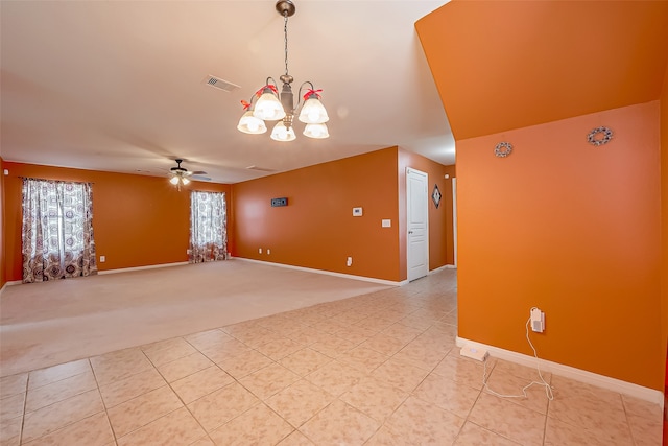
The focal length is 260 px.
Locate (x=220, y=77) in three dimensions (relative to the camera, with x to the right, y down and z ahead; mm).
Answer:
(-1034, -1324, 2354)

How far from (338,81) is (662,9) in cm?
199

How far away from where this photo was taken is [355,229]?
205 inches

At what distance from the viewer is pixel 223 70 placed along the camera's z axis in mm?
2252

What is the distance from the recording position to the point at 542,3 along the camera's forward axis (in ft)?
4.70

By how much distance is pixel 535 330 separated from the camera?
2.04 metres

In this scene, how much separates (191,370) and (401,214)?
3.74 meters

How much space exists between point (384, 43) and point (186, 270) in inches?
269

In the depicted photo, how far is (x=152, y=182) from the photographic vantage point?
7008 millimetres

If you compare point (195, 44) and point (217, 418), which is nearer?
point (217, 418)

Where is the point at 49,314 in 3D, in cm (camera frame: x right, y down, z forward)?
(-374, 121, 339)

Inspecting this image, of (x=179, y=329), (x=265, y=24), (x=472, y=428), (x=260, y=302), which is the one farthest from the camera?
(x=260, y=302)

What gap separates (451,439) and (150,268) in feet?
25.3

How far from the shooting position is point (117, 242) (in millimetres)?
6418

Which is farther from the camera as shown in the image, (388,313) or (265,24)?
(388,313)

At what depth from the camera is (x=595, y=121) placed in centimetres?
183

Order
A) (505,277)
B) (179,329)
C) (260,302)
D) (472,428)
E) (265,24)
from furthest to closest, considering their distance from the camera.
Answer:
(260,302) → (179,329) → (505,277) → (265,24) → (472,428)

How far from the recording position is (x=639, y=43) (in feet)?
4.77

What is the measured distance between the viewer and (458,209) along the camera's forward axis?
2436 mm

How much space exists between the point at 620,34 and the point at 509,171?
96 cm

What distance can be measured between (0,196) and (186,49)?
5846mm

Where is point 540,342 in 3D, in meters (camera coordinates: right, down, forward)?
(1.63, 0.94, 2.03)

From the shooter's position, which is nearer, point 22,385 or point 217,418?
point 217,418
